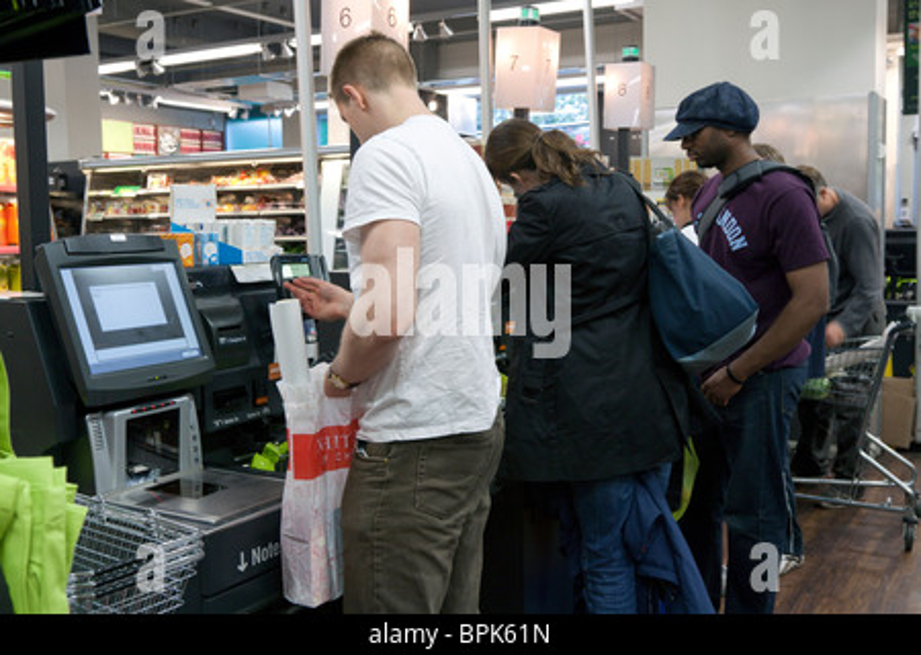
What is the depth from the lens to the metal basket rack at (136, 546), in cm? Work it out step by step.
Edge pixels: (74, 553), (204, 553)
Physical span across the view ≈ 22.7 cm
Span in pixels = 204 - 74 = 130 px
Focal length ≈ 910 px
Depth = focal length × physical span / span in pixels = 910 × 22.7 / 130 = 158.9 cm
